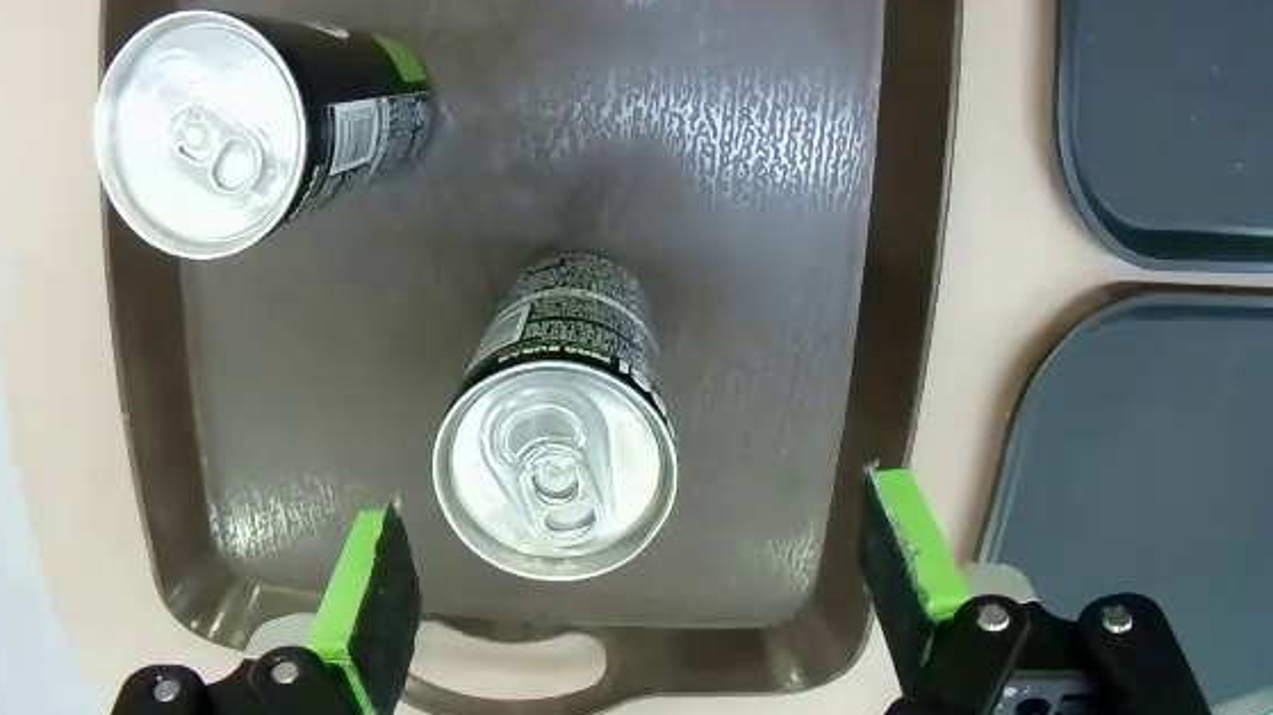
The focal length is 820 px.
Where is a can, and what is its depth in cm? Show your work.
Pixel: (556, 442)
Edges: (435, 444), (661, 399)
Apparent size = √((661 − 435)² + (444 − 399)²) = 230 px
True size ≈ 4.8 cm
Depth = focal length × true size ÷ apparent size = 820 × 4.8 ÷ 230 = 17.1 cm
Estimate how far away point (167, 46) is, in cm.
14.9
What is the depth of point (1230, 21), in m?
0.254
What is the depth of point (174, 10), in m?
0.256
